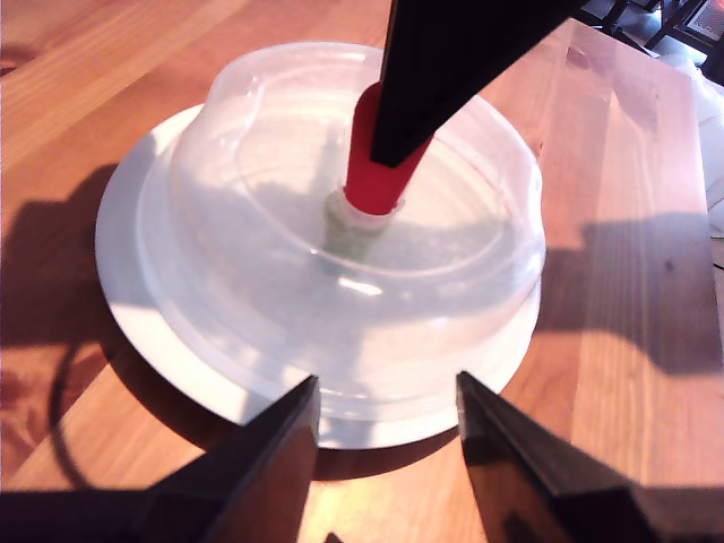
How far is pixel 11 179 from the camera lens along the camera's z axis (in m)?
0.230

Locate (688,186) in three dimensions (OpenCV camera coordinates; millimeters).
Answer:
(244, -75, 401)

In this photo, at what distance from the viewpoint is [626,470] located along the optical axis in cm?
23.6

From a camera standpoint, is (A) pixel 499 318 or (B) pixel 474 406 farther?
(A) pixel 499 318

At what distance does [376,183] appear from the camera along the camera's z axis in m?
0.198

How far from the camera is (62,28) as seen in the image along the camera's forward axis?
29.8 centimetres

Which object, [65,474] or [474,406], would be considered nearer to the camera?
[474,406]

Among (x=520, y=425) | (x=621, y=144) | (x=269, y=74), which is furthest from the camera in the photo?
(x=621, y=144)

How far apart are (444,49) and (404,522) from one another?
0.547ft

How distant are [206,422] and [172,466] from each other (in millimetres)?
19

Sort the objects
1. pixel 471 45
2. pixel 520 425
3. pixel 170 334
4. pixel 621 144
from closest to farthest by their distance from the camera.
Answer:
pixel 520 425 → pixel 471 45 → pixel 170 334 → pixel 621 144

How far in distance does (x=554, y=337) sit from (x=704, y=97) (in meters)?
1.856

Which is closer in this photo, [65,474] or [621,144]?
[65,474]

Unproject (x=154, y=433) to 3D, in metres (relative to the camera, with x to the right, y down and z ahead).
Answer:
(-0.080, 0.056, 0.187)

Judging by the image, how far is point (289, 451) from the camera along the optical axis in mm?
103

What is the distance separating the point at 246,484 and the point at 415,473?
13.8 centimetres

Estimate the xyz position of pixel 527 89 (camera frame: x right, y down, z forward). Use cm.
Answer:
(12.4, -15.6, 41.7)

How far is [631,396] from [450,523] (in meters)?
0.124

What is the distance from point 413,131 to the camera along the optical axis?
175mm

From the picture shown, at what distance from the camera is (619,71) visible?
0.488 meters

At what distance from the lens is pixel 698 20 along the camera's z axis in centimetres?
231.9

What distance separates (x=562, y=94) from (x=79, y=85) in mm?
355

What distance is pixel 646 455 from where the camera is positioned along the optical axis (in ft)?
0.799
